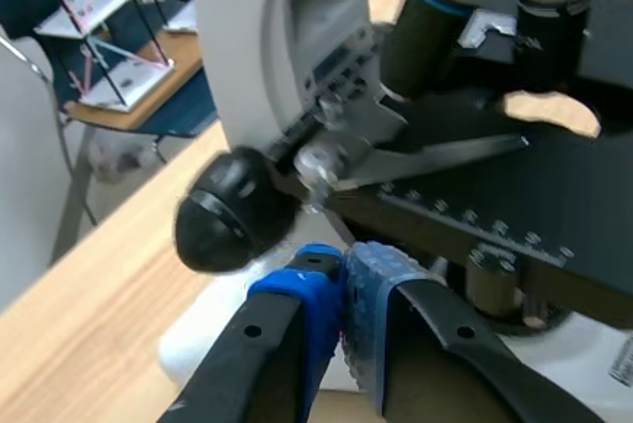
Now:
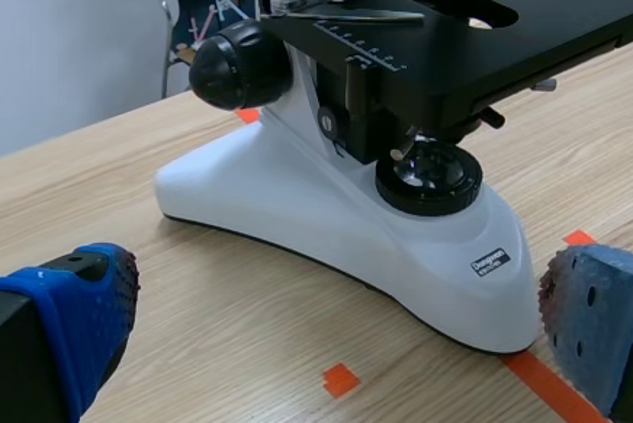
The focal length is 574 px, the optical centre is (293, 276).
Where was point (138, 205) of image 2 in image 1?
[142, 380]
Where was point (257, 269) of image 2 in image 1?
out of view
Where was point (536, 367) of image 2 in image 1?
out of view
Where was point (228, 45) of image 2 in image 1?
[215, 201]
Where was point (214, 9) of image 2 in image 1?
[91, 56]
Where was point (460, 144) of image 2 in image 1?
hidden
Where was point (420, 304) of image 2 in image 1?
out of view
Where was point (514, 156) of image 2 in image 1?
hidden
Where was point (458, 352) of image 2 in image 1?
out of view
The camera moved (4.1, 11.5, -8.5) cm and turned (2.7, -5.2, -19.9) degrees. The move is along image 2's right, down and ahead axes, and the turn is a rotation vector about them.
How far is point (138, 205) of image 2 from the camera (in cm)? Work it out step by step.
Same point in image 1: (142, 380)
Lens distortion: small
Corrected for the turn = (142, 380) rotated by (-2.7, 5.2, 19.9) degrees = (164, 357)
Disparity in y = 357 - 205 = 152 px
Pixels from centre = 357 - 276 = 81 px
Depth = (focal length * move down - pixels from centre * move ahead) / disparity = (574 * 11.5 - 81 * (-8.5)) / 152 = (6601 - (-688.5)) / 152 = 7289.5 / 152 = 48.0 cm
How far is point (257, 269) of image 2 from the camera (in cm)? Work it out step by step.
Same point in image 1: out of view, so can't triangulate
Depth ≈ 41.9 cm
